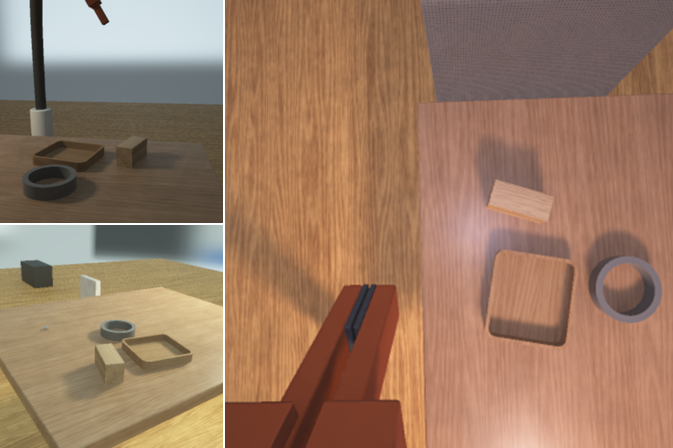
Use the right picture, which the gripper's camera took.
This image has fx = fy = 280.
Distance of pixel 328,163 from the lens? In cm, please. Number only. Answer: 111.4
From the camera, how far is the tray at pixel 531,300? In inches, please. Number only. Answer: 16.6
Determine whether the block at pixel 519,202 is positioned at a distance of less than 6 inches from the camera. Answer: No
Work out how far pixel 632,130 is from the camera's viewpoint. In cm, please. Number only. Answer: 43.9
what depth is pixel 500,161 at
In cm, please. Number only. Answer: 44.4
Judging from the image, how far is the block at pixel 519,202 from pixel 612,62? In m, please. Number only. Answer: 0.816
